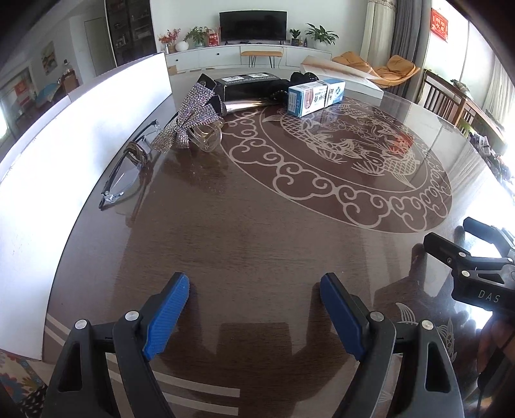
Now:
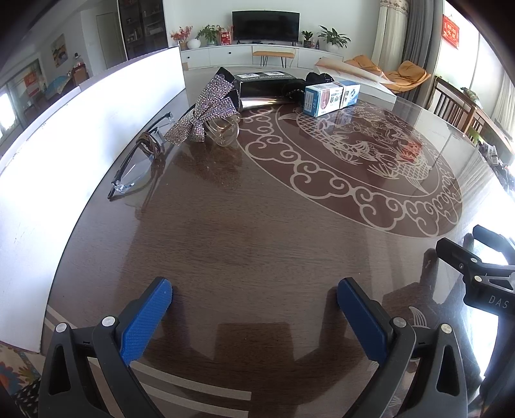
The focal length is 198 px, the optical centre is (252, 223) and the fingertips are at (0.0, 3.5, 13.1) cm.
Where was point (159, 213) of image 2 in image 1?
[148, 221]
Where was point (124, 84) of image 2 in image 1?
[110, 94]
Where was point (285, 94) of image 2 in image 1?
[270, 95]
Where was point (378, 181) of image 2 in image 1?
[363, 179]
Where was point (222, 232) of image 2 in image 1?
[208, 237]
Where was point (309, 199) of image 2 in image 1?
[291, 201]
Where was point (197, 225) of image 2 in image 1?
[184, 231]
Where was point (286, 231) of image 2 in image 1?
[269, 233]
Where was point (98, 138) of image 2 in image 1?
[87, 149]
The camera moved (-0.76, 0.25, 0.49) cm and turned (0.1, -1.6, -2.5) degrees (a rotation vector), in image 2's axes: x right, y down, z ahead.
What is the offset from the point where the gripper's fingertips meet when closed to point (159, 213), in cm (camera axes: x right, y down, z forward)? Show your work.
Match in image 1: (148, 221)
Lens distortion: too large to triangulate
Depth ≈ 14.8 cm
Right of the camera ≈ -7.5 cm
Down from the camera ≈ -0.8 cm
From the fingertips = (right, down, depth) - fingertips = (-7.5, -0.8, 14.8) - (0.0, 3.5, 13.1) = (-7.5, -4.3, 1.7) cm
Between the fingers? no
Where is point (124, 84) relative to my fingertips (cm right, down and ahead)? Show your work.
Match in image 1: (110, 94)
Lens distortion: too large to triangulate
Depth ≈ 16.4 cm
Right of the camera ≈ -16.1 cm
Down from the camera ≈ -17.5 cm
From the fingertips = (right, down, depth) - fingertips = (-16.1, -17.5, 16.4) - (0.0, 3.5, 13.1) = (-16.1, -21.0, 3.3) cm
Between the fingers? no
